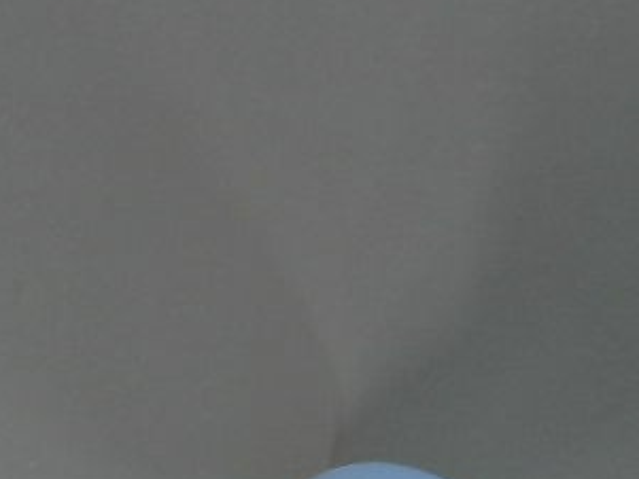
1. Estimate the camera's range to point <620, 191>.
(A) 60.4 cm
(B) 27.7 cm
(B)
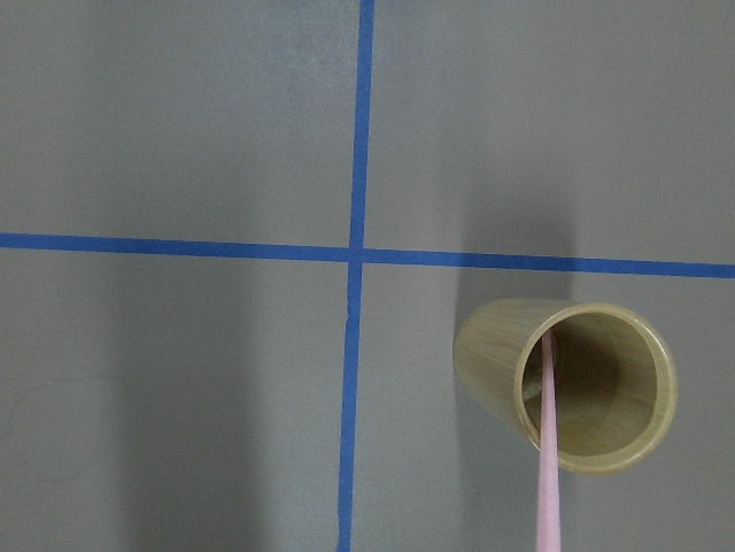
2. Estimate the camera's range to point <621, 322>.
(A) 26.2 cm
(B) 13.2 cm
(A)
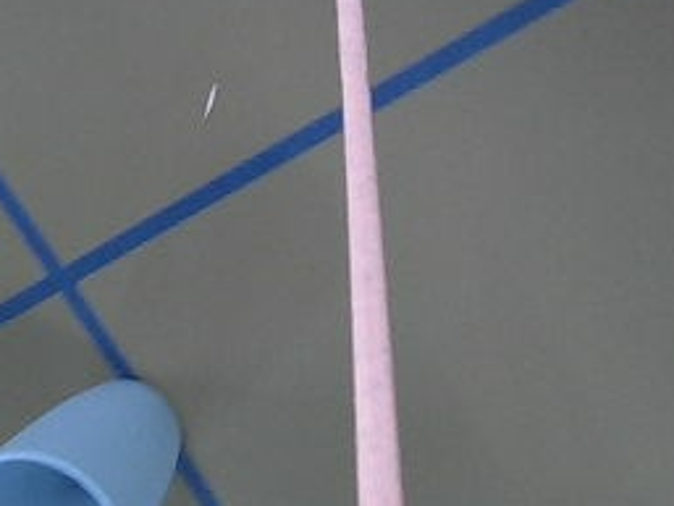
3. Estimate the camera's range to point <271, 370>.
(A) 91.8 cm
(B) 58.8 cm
(B)
